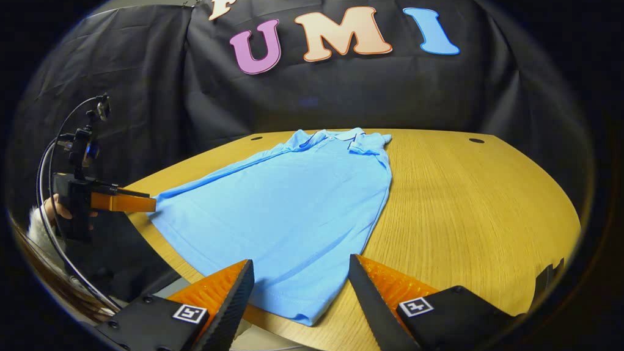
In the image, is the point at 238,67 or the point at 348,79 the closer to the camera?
the point at 348,79

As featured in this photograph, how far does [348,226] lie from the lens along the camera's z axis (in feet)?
0.62

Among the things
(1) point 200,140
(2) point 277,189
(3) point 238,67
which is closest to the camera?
(2) point 277,189

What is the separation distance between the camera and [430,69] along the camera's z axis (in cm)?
53.2

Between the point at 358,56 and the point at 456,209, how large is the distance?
0.72 m

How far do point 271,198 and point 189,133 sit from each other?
3.281 feet

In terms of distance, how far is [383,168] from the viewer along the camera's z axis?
12.43 inches

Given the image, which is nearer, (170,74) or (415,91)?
(415,91)

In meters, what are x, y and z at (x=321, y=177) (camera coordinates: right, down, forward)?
(0.016, 0.005, 0.320)

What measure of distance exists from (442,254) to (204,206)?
0.31 meters

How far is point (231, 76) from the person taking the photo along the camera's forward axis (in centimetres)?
80.4

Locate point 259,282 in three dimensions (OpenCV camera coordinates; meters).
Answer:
(-0.040, 0.096, 0.129)

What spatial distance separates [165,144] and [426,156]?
3.556 ft

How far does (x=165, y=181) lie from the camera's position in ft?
1.30

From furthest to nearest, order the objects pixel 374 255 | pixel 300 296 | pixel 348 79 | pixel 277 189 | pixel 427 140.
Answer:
1. pixel 348 79
2. pixel 427 140
3. pixel 277 189
4. pixel 374 255
5. pixel 300 296

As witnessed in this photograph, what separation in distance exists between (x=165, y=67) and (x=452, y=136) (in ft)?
4.35

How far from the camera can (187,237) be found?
0.624ft

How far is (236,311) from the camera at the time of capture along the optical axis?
77 millimetres

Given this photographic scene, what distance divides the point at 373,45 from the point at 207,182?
30.52 inches

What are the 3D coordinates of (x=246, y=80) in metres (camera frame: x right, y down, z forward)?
(-0.304, -0.520, 0.801)

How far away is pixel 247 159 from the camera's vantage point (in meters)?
0.44

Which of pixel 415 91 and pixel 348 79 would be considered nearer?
pixel 415 91

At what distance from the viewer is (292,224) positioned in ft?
0.68
